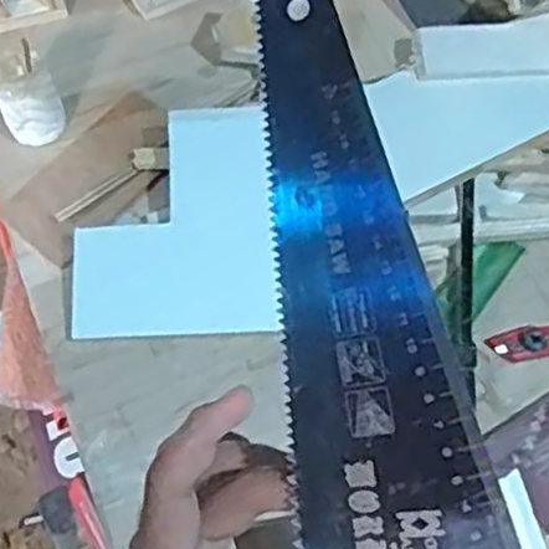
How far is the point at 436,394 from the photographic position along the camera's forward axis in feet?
1.03

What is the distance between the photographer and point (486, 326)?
2.766 feet

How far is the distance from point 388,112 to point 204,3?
302mm

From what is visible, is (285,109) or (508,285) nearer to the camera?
(285,109)

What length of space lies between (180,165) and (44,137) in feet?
0.60

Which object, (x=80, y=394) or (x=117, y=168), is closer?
(x=80, y=394)

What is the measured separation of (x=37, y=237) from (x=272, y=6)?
61.9cm

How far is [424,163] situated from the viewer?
87.4 centimetres

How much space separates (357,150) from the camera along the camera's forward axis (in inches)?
12.92

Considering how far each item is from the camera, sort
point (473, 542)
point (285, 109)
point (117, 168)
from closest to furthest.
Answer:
point (473, 542) → point (285, 109) → point (117, 168)

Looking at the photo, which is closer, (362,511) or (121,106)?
(362,511)

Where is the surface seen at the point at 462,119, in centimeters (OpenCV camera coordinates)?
(19.6, -16.2, 90.4)

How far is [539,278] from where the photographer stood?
2.855ft

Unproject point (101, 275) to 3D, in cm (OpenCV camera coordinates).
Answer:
(-17.5, 0.0, 86.1)

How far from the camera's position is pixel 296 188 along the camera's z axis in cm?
33.4

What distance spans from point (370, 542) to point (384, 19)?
83.1cm

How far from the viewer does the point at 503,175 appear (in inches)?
36.05

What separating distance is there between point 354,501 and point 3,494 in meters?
1.33

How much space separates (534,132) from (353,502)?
677 millimetres

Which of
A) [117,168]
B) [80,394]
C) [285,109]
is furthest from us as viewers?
[117,168]

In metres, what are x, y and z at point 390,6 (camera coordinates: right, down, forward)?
(0.144, -0.333, 1.069)

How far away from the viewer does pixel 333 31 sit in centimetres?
33.7

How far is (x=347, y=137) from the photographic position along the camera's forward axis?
0.33 m
